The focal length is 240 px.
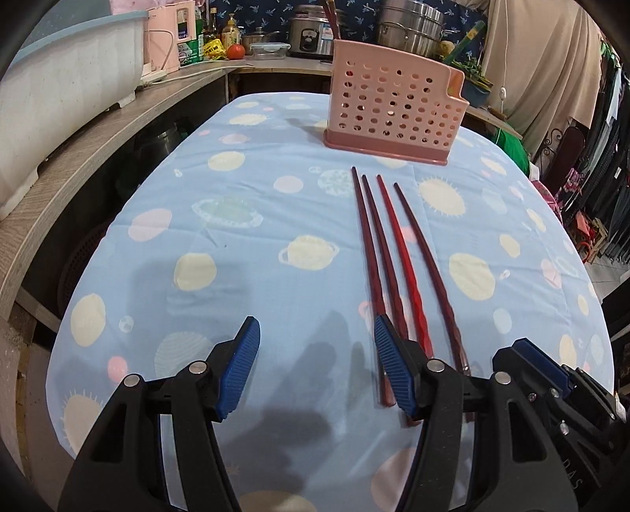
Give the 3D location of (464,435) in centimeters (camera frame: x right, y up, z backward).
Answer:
(9.8, -12.0, -10.4)

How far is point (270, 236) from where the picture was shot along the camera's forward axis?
194 mm

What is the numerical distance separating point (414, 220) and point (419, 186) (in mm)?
69

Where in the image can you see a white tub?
[59, 91]

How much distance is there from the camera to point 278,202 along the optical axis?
0.722 feet

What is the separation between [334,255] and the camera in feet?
0.618

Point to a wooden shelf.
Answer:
[98, 157]

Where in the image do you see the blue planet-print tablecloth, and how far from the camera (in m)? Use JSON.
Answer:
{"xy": [236, 220], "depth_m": 0.202}

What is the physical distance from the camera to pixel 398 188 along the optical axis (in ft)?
0.818

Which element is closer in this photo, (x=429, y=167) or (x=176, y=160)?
(x=176, y=160)

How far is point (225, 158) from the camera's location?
0.867ft

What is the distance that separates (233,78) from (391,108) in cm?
69.4

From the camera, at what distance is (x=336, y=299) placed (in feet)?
0.540

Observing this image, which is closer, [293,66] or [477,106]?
[293,66]

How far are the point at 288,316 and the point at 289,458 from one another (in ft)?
0.299

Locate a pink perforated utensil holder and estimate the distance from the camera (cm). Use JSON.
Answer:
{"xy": [393, 106], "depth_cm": 24.4}

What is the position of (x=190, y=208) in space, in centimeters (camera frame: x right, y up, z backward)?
(-11.9, 4.5, -20.7)

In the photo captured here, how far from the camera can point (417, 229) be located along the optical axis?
0.211m

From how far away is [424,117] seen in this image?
251 millimetres
